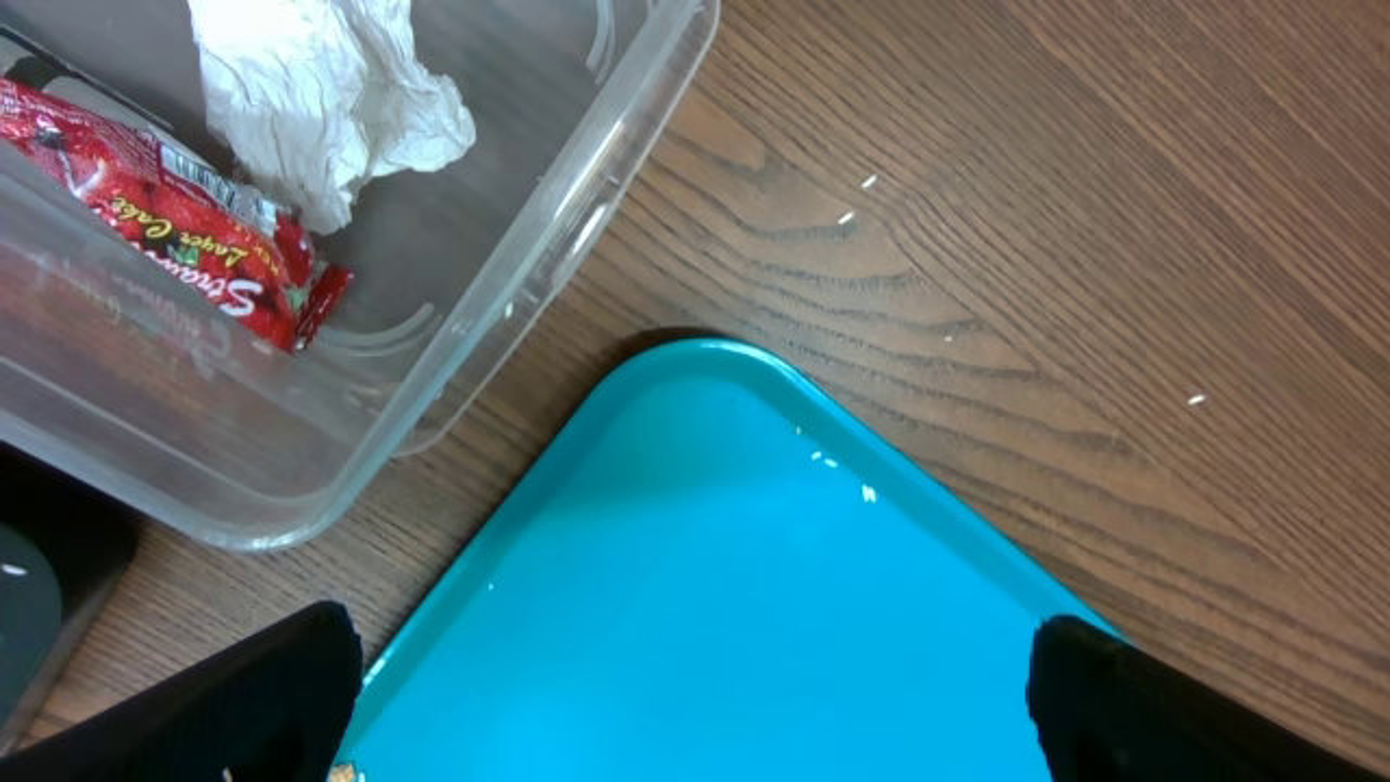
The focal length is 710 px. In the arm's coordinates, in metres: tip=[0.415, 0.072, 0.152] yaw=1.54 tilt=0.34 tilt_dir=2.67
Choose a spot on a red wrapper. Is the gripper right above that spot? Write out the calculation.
Red wrapper: pixel (200, 220)
Going straight down, the gripper lands at: (626, 425)
Error right in the picture: about -0.117 m
Error up in the picture: about 0.064 m
Picture right, in the arm's axes = (cos(yaw), sin(yaw)) = (cos(1.54), sin(1.54)) = (0.031, 1.000)
Picture up, in the arm's axes = (-sin(yaw), cos(yaw)) = (-1.000, 0.031)
Move = error right * picture right + error up * picture up = -0.117 * (0.031, 1.000) + 0.064 * (-1.000, 0.031) = (-0.068, -0.115) m
Goal = tip + move = (0.415, 0.072) + (-0.068, -0.115) = (0.347, -0.043) m
Distance to move = sqrt((-0.068)^2 + (-0.115)^2) = 0.134 m
Lined up (within 0.02 m)? 0.134 >= 0.02, so no
